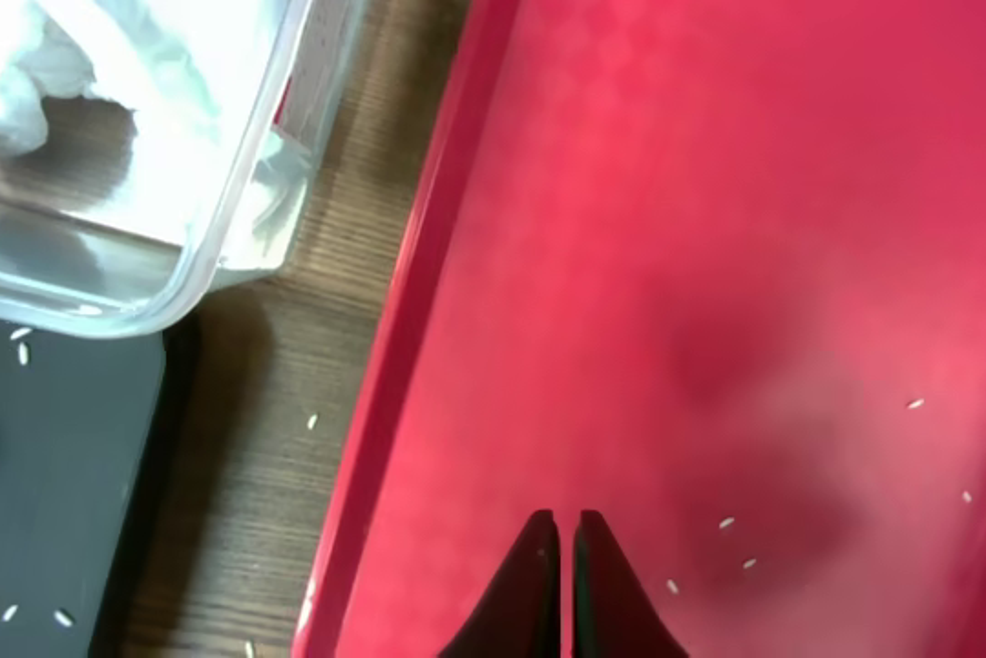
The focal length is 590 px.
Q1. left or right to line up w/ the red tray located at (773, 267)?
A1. It's right for the red tray located at (773, 267).

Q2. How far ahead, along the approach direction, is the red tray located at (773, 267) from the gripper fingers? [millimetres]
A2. Around 158 millimetres forward.

